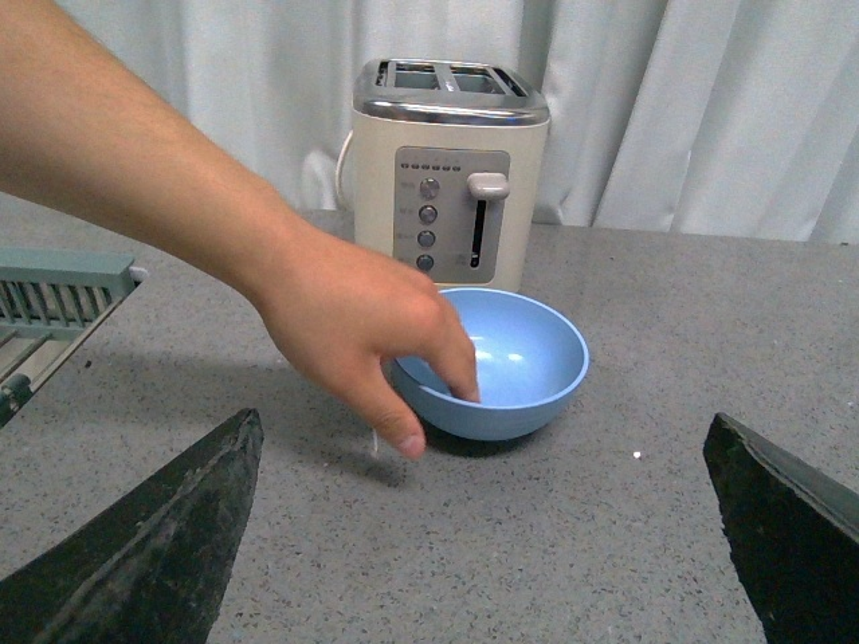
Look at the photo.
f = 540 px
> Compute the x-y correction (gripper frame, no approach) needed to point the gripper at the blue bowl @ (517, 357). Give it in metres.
right 0.060 m; down 0.164 m
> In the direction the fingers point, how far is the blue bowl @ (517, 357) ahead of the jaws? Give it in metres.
~0.276 m
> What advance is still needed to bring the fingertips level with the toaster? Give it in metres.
~0.333 m
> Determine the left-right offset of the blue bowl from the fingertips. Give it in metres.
right 0.060 m
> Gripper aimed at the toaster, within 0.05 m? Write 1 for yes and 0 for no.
1
